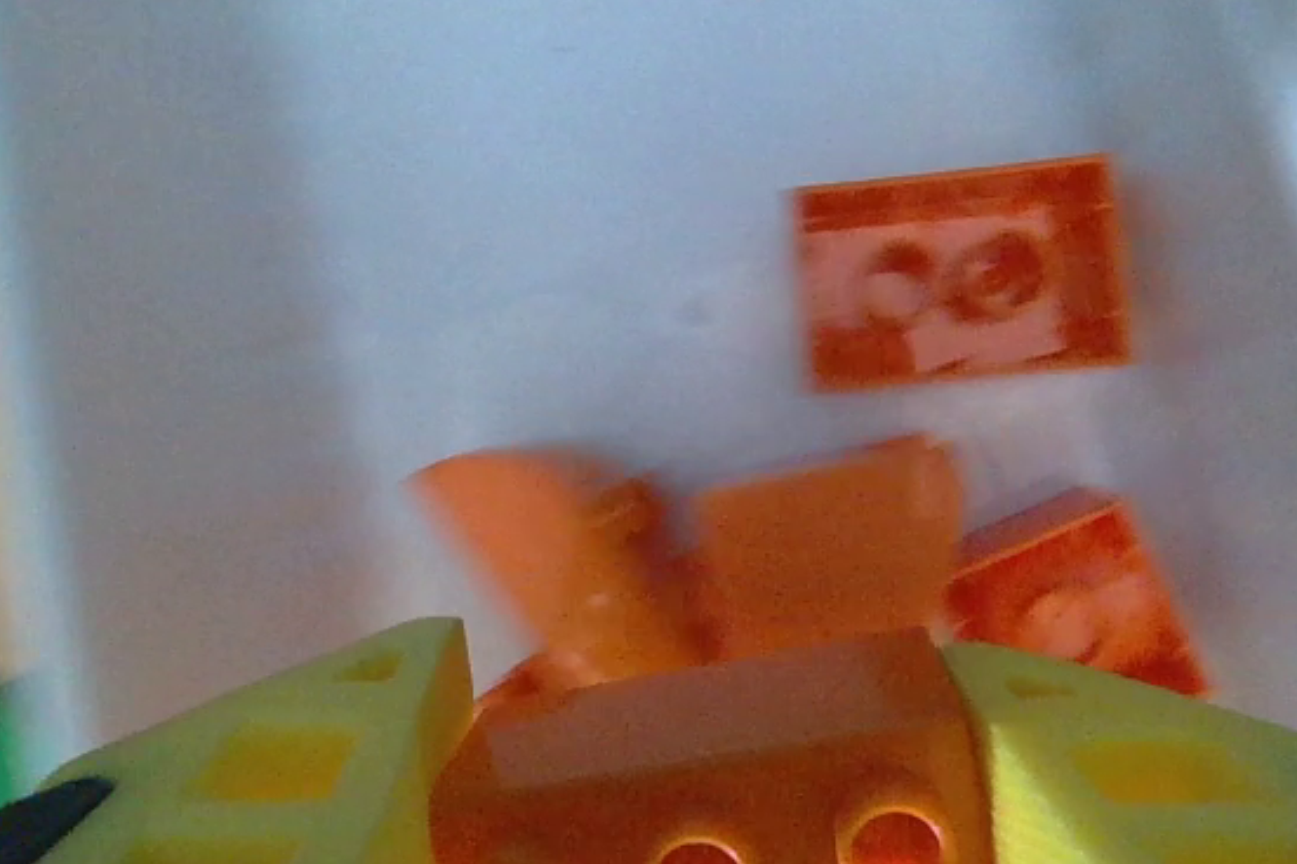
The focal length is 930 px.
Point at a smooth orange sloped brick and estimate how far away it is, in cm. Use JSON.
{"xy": [806, 768], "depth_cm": 7.0}
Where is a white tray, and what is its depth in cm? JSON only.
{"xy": [403, 90], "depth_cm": 17.3}
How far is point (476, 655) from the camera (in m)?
0.164
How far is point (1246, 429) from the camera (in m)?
0.154
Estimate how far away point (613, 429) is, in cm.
16.8
